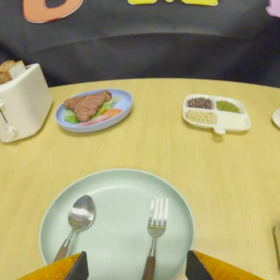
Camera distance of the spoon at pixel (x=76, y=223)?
Approx. 24.4 cm.
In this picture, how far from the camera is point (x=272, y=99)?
Approx. 54.8 cm.
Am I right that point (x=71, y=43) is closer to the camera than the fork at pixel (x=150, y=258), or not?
No.
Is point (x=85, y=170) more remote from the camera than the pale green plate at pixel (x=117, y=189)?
Yes.
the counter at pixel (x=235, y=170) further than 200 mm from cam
Yes.
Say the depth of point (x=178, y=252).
Approx. 20.1 cm.
